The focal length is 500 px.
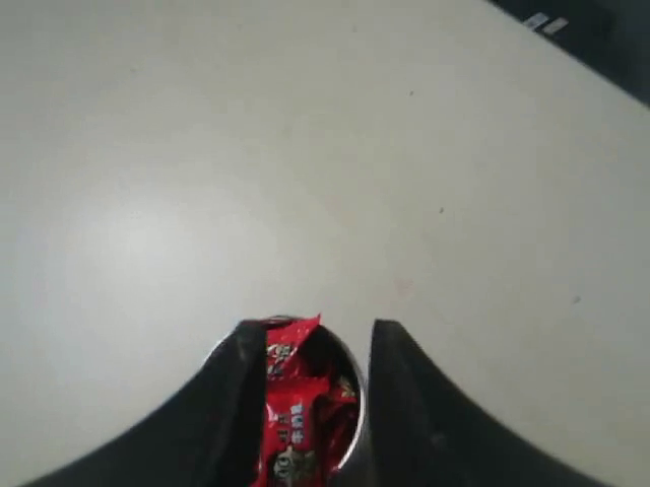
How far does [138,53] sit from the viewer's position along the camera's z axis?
1.271 ft

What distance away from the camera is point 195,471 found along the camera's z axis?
0.198 ft

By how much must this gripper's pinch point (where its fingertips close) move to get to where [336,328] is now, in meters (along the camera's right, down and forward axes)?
(0.007, 0.023, 0.143)

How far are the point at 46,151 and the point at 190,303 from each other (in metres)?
0.162

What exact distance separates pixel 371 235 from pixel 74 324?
171 mm

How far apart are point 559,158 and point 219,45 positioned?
10.00 inches

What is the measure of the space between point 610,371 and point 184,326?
0.215 m

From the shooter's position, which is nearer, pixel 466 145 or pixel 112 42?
pixel 466 145

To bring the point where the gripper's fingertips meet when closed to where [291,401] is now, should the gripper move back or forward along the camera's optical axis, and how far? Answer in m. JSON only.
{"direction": "forward", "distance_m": 0.058}

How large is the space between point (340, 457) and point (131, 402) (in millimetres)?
127

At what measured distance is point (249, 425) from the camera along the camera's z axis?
0.093 meters

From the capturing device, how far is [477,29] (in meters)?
0.364

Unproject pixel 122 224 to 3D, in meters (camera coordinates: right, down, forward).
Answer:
(-0.123, 0.001, 0.308)

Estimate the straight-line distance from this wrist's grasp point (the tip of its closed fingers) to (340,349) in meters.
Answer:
0.066

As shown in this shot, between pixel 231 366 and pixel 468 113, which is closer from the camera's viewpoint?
pixel 231 366

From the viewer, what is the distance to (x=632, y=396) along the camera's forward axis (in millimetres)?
235

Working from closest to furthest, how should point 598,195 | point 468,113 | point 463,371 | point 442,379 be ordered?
1. point 442,379
2. point 463,371
3. point 598,195
4. point 468,113

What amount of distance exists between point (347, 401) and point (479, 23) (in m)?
0.300

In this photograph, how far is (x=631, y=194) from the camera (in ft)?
0.936

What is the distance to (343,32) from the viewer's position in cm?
37.7

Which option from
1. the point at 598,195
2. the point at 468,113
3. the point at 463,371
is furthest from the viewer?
the point at 468,113

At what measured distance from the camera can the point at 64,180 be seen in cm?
32.9

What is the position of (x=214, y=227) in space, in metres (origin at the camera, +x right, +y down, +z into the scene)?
(-0.065, 0.003, 0.300)

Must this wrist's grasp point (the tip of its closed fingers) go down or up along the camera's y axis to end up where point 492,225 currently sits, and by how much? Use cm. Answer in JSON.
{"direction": "up", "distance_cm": 3.1}

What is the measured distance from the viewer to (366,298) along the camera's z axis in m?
0.269

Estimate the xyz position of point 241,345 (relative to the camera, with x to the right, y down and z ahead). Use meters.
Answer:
(-0.016, 0.024, 0.100)

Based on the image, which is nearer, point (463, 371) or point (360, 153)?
point (463, 371)
